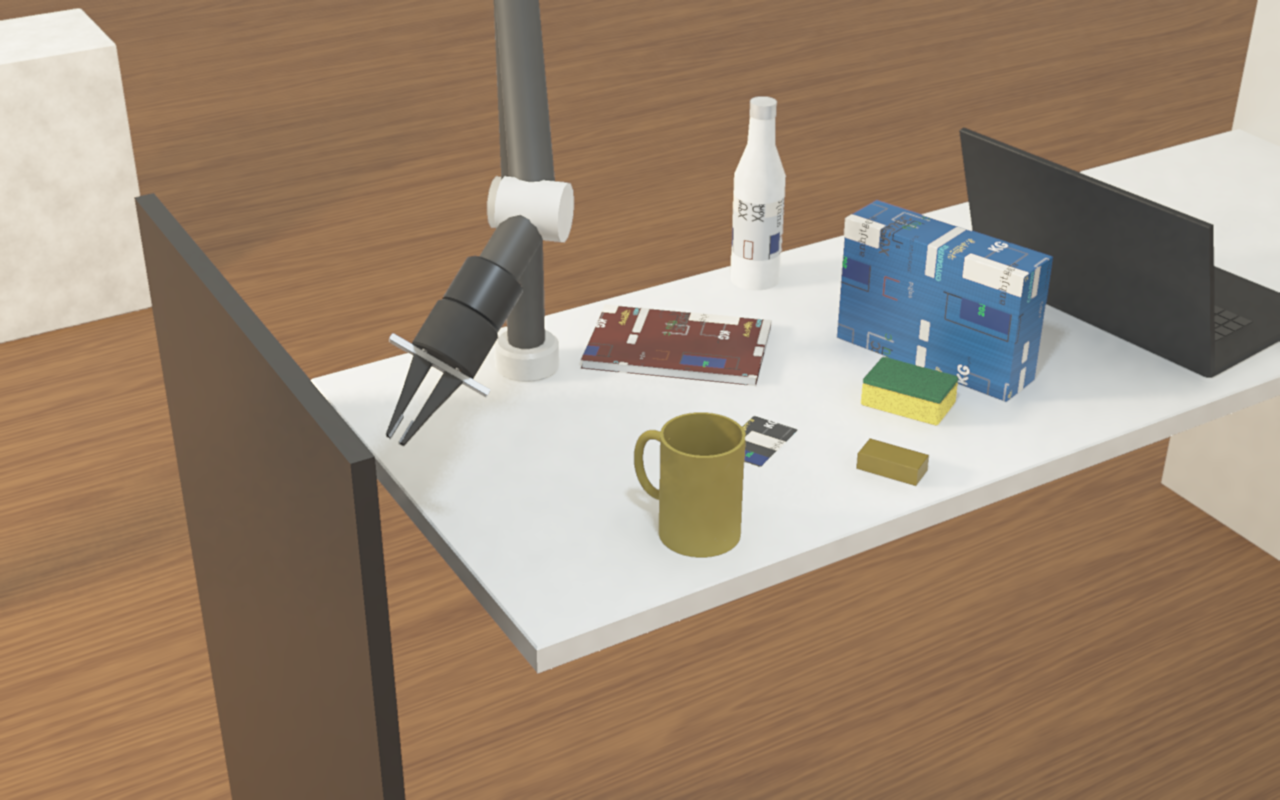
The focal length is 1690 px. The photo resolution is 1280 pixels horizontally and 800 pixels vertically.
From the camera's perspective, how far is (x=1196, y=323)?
1.832m

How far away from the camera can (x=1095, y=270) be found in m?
1.912

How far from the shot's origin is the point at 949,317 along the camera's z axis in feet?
6.006

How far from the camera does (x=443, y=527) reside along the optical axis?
162.2 centimetres

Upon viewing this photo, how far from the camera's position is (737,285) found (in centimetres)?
205.7

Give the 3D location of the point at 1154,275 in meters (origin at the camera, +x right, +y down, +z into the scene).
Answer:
(0.561, -0.136, 1.838)

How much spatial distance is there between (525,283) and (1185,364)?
744 mm

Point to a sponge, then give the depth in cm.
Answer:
(909, 390), 178.2 cm

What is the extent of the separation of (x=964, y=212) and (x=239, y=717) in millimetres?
1127

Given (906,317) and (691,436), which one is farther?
(906,317)

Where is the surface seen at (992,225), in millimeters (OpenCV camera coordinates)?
(421, -208, 2011)

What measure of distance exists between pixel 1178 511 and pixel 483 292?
5.456 feet

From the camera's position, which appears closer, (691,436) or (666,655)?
(691,436)

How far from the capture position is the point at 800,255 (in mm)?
2132

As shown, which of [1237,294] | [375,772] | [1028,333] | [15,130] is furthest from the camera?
[15,130]

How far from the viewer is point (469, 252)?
3.575m

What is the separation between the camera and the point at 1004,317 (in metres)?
1.784

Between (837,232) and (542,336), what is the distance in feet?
6.290
